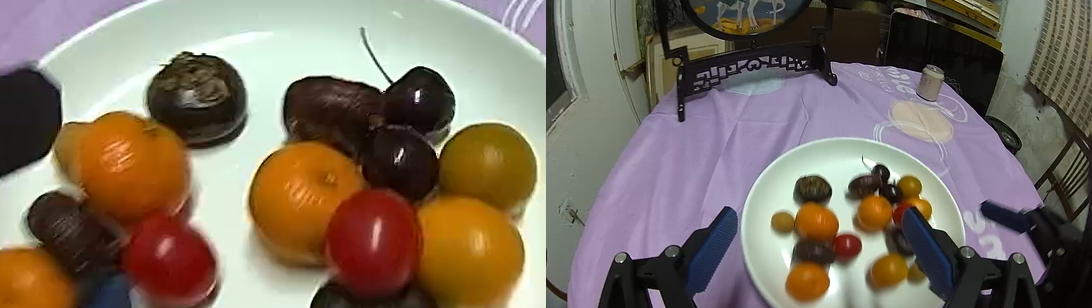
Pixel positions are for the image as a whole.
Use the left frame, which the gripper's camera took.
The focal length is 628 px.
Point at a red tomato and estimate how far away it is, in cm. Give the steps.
Pixel: (372, 241)
Endpoints: (372, 188), (372, 297)
Size in the image = 297 − 188 = 109 px
True size ≈ 3.2 cm
Depth = focal length × true size ÷ size in the image = 628 × 3.2 ÷ 109 = 18.4 cm
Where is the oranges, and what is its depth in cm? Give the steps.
Pixel: (305, 202)
Endpoints: (270, 254), (326, 146)
Size in the image = √((326 − 270)² + (254 − 146)²) = 122 px
True size ≈ 4.1 cm
Depth = focal length × true size ÷ size in the image = 628 × 4.1 ÷ 122 = 21.1 cm
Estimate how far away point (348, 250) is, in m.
0.17
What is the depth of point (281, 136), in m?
0.26
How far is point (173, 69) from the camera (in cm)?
24.5
